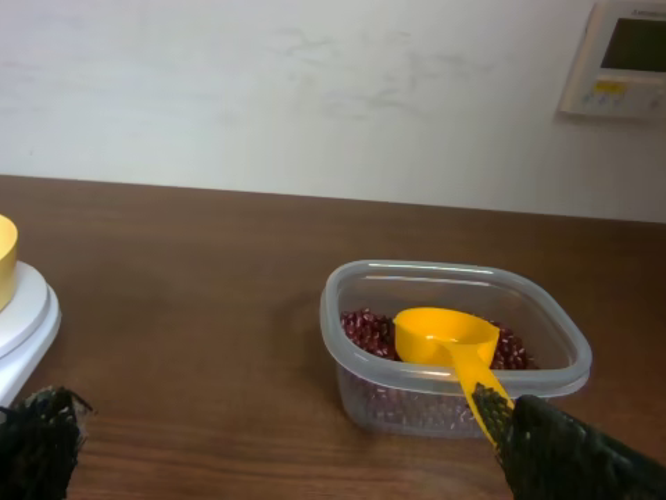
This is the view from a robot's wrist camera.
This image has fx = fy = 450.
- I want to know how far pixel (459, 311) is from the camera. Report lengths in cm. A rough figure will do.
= 36
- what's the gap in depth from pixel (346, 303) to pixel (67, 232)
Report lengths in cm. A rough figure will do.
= 14
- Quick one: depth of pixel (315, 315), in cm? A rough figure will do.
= 40
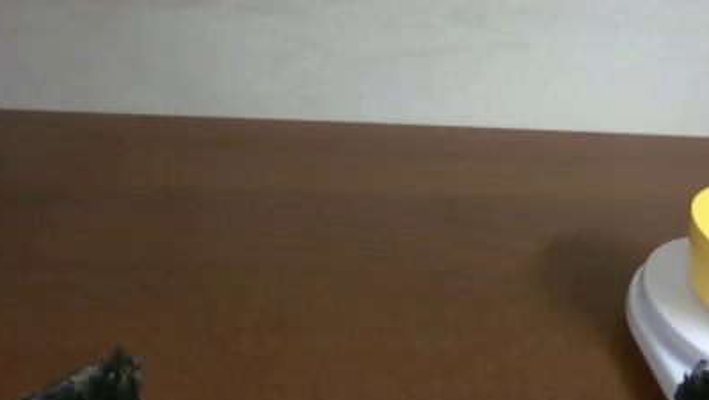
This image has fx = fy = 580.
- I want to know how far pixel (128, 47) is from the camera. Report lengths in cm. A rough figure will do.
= 59
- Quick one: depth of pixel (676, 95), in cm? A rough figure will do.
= 60
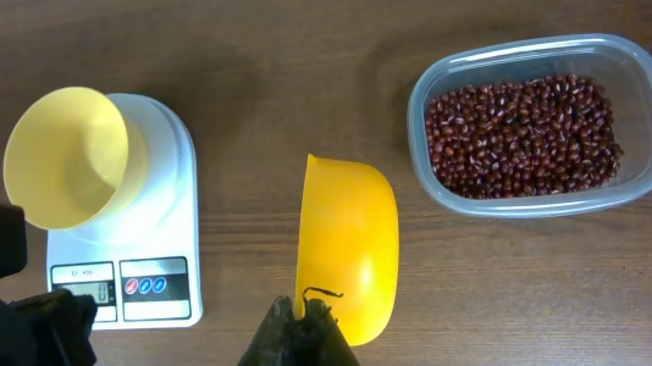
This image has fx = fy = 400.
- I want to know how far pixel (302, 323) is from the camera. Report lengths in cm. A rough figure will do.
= 8
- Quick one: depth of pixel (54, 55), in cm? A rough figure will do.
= 43
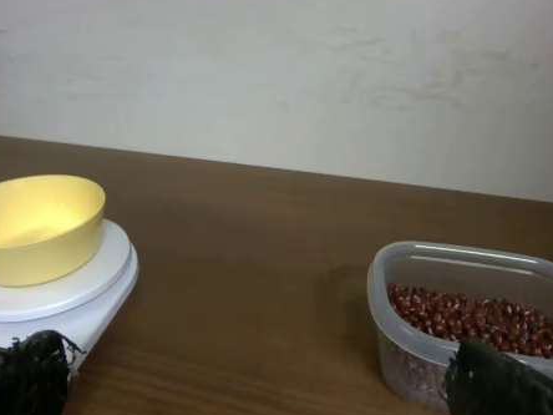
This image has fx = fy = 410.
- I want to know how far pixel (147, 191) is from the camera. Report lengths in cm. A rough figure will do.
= 54
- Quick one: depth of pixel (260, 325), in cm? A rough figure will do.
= 34
